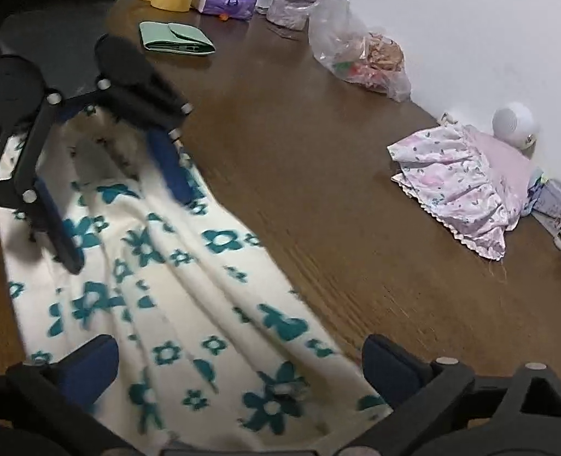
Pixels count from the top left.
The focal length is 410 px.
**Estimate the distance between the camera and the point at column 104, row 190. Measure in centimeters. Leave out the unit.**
26

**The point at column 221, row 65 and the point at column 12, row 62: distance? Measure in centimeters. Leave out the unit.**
45

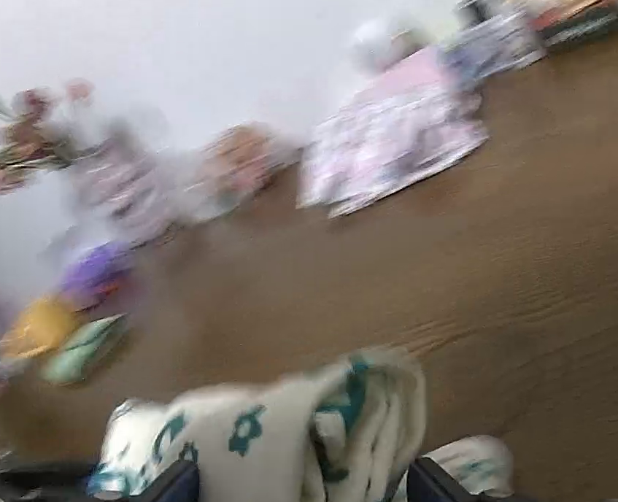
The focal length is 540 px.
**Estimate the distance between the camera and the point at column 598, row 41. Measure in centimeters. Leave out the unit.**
53

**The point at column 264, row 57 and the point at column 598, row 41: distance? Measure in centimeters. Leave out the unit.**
51

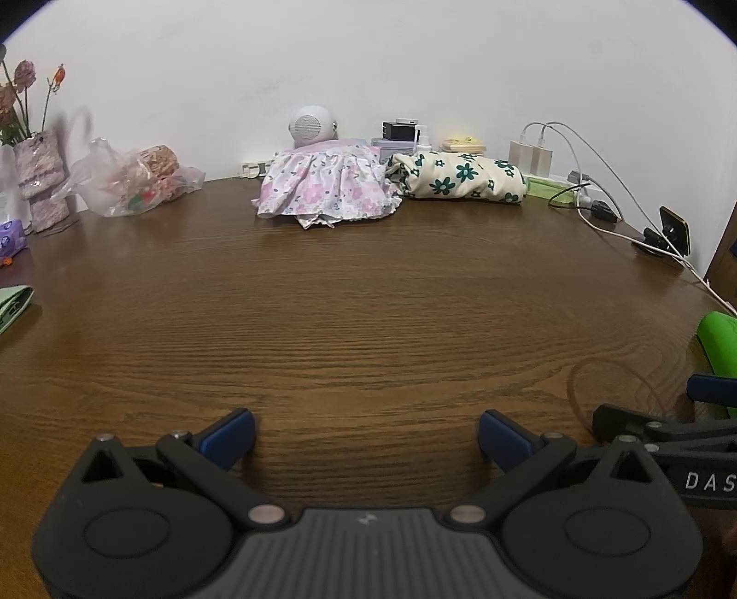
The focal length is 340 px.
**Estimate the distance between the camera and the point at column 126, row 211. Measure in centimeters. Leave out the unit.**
45

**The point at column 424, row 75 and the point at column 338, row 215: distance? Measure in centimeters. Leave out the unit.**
42

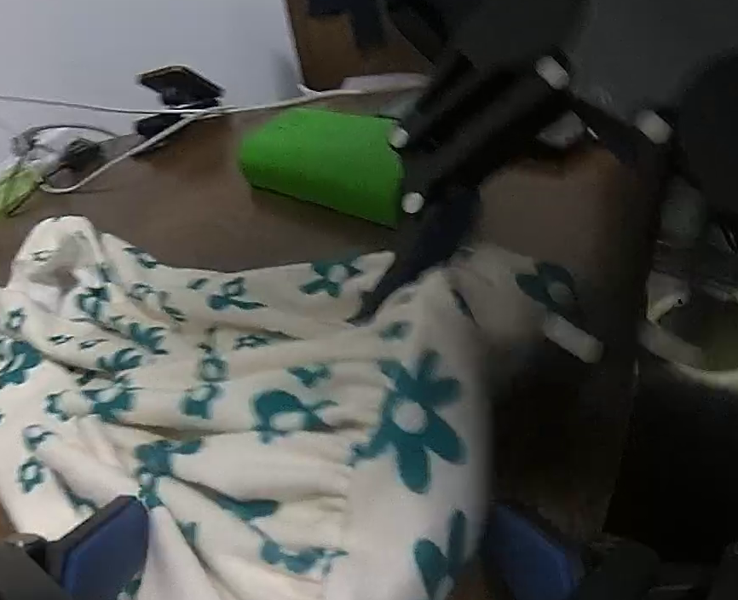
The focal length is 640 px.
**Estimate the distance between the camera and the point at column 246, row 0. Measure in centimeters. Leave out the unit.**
103

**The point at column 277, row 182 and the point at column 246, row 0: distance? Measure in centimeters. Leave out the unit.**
79

